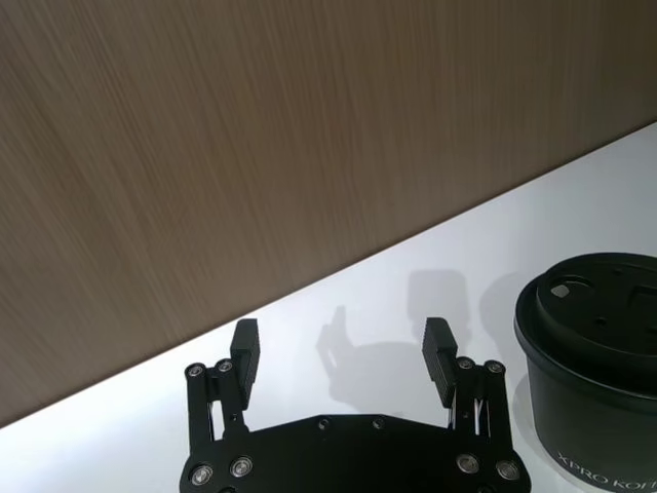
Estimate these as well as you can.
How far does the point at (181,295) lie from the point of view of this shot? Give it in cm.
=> 36.5
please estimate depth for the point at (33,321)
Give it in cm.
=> 31.4
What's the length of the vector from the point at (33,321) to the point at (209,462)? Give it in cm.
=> 28.3
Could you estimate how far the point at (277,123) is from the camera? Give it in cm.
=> 34.3
